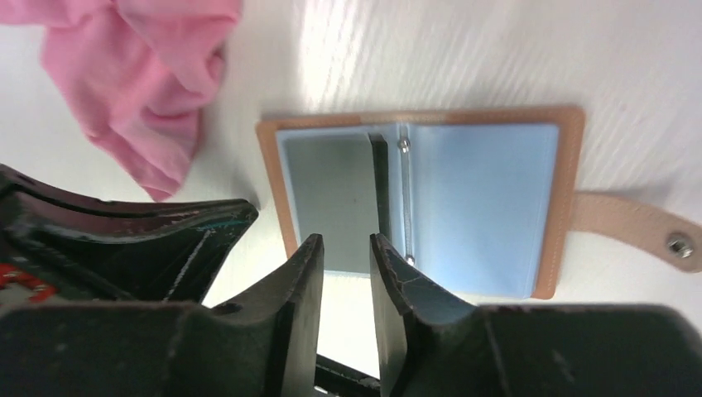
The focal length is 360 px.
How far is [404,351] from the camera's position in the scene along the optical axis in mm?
62

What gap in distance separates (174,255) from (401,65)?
149mm

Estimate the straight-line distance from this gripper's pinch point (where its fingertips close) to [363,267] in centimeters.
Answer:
7.9

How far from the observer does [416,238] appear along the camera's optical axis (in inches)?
8.19

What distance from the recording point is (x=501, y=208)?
18.6 cm

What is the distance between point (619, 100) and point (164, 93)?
21.7cm

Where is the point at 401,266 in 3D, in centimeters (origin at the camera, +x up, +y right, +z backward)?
(-1.9, 1.5, -10.4)

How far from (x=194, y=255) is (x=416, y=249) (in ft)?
0.410

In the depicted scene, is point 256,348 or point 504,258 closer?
point 256,348

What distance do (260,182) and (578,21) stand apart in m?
0.177

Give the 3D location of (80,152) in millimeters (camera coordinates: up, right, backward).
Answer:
(33, -190, -251)

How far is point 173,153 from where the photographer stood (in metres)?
0.223

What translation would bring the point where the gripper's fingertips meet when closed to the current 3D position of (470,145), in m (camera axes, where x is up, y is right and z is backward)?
(0.043, 0.061, -0.025)

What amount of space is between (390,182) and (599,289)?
127mm

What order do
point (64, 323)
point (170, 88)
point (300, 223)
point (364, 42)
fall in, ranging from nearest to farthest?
point (64, 323) < point (364, 42) < point (170, 88) < point (300, 223)

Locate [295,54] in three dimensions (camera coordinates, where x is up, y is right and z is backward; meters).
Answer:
(0.072, -0.026, -0.178)

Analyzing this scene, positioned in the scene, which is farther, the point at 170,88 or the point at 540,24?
the point at 170,88

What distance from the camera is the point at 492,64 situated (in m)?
0.156

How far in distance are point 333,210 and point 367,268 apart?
0.046m

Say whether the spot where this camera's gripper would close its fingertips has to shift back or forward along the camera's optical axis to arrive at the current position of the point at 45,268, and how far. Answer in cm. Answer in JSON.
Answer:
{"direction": "back", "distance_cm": 3.0}

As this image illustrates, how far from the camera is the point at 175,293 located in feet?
0.613

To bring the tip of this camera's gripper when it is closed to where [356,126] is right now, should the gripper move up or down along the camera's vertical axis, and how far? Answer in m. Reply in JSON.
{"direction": "up", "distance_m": 0.054}

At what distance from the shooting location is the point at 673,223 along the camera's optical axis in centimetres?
14.8

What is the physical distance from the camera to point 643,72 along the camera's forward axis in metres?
0.143

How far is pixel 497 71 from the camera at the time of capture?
157 mm

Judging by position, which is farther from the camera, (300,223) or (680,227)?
(300,223)

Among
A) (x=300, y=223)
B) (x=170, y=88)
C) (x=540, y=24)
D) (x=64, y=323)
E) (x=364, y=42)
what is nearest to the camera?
(x=64, y=323)
